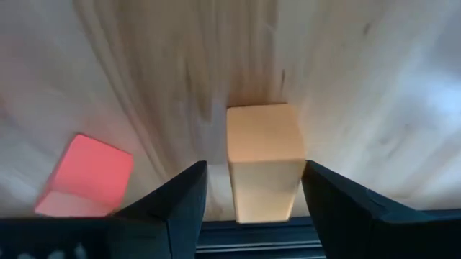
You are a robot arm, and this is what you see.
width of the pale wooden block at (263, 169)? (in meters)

0.029 meters

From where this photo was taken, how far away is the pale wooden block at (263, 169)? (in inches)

Maybe 3.5 inches.

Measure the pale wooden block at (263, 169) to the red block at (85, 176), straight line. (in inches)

I'd say 3.1 inches.

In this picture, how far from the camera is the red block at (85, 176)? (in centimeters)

Maybe 10.4 centimeters.

